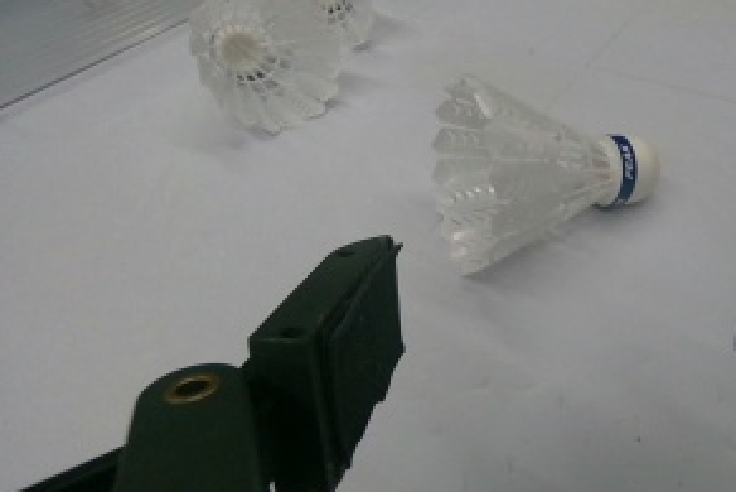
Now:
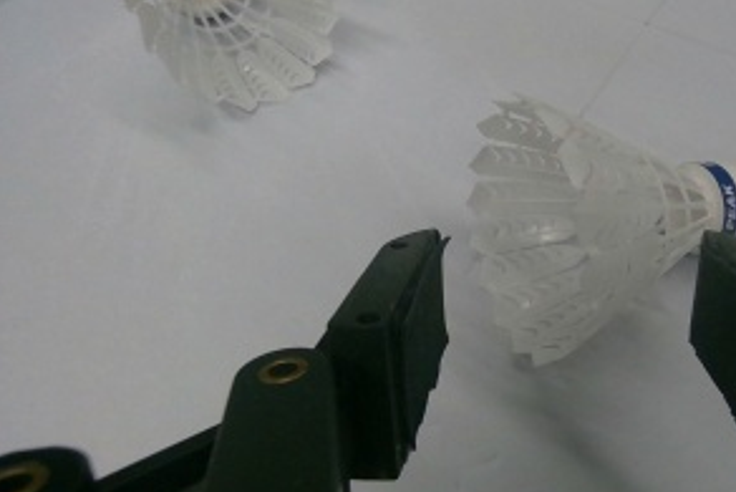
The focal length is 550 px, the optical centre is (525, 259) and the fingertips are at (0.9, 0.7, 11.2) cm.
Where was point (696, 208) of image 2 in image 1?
[601, 172]
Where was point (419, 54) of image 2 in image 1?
[407, 93]
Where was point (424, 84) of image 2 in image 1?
[409, 112]
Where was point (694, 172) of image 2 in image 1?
[602, 142]
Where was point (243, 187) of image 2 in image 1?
[263, 183]
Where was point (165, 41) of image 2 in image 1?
[214, 83]
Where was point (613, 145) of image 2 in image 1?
[535, 121]
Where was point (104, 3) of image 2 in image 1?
[171, 71]
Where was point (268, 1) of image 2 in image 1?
[293, 61]
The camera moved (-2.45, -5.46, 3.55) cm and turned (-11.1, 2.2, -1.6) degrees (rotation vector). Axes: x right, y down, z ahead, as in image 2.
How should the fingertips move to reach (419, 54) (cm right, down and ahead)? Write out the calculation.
In image 1: (407, 93)
Lens distortion: small
With the camera's turn undone = (407, 93) rotated by (11.1, -2.2, 1.6) degrees = (380, -38)
Shift in y = -38 − 54 = -92 px
Pixels from centre = -38 − 259 = -297 px
Depth = (focal length × move down − pixels from centre × move ahead) / shift = (550 × (-5.46) − (-297) × 3.55) / (-92) = (-3003 − (-1054.35)) / (-92) = -1948.65 / (-92) = 21.2 cm
Right of the camera = (x − centre x) × depth / focal length = (419 − 525) × 21.2 / 550 = -4.1 cm
Down from the camera = (y − centre y) × depth / focal length = (54 − 259) × 21.2 / 550 = -7.9 cm
From the fingertips = (right, down, depth) − fingertips = (-4.1, -7.9, 21.2) − (0.9, 0.7, 11.2) = (-5.0, -8.6, 10.0) cm
Would the fingertips close on that exact spot? no
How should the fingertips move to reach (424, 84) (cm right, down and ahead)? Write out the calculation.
In image 1: (409, 112)
Lens distortion: small
With the camera's turn undone = (409, 112) rotated by (11.1, -2.2, 1.6) degrees = (383, -16)
Shift in y = -16 − 84 = -100 px
Pixels from centre = -16 − 259 = -275 px
Depth = (focal length × move down − pixels from centre × move ahead) / shift = (550 × (-5.46) − (-275) × 3.55) / (-100) = (-3003 − (-976.25)) / (-100) = -2026.75 / (-100) = 20.3 cm
Right of the camera = (x − centre x) × depth / focal length = (424 − 525) × 20.3 / 550 = -3.7 cm
Down from the camera = (y − centre y) × depth / focal length = (84 − 259) × 20.3 / 550 = -6.5 cm
From the fingertips = (right, down, depth) − fingertips = (-3.7, -6.5, 20.3) − (0.9, 0.7, 11.2) = (-4.6, -7.2, 9.1) cm
Would the fingertips close on that exact spot? no
